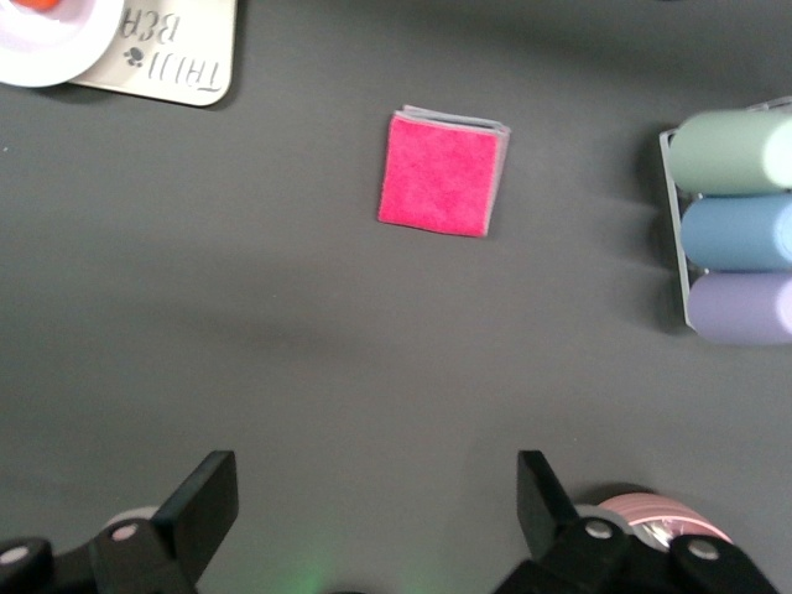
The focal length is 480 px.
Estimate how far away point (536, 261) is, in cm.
54.4
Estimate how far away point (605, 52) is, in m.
0.485
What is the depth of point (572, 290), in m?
0.550
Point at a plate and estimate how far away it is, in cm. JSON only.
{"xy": [50, 43], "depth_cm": 50.5}
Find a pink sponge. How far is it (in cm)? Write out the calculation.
Pixel: (442, 173)
Edge pixels: (384, 162), (499, 182)
Size in the image = √((499 - 384)² + (182 - 162)²) = 117 px
True size ≈ 12.4 cm
Distance = focal length × true size / size in the image = 480 × 12.4 / 117 = 50.9 cm
